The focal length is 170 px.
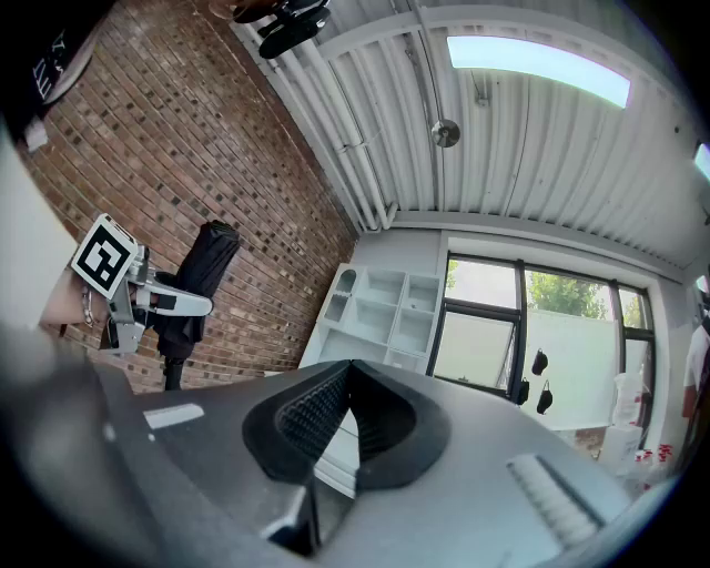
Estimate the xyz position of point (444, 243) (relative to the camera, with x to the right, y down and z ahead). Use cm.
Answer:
(102.1, -40.0, 171.8)

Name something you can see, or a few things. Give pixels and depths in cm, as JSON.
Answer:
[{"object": "umbrella", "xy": [200, 266], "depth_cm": 19.0}]

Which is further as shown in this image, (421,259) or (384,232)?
(384,232)

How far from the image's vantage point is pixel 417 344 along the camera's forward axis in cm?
130.6

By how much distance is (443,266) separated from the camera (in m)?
1.612

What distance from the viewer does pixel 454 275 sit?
6.159ft

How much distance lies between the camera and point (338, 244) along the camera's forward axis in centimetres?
184.3

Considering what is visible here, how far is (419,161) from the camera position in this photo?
1.354m

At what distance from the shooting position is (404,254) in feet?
6.153

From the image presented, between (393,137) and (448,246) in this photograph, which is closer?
(393,137)

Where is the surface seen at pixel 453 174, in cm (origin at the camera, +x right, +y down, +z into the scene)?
(97.8, -102.0, 133.9)

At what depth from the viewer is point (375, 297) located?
1618mm

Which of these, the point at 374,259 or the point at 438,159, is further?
the point at 374,259

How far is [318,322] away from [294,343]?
309 millimetres

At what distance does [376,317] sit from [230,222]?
1376 mm

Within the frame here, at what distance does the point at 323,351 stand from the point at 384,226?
1.491 m

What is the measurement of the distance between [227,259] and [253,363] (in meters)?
1.225

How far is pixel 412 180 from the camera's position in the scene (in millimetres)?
1585
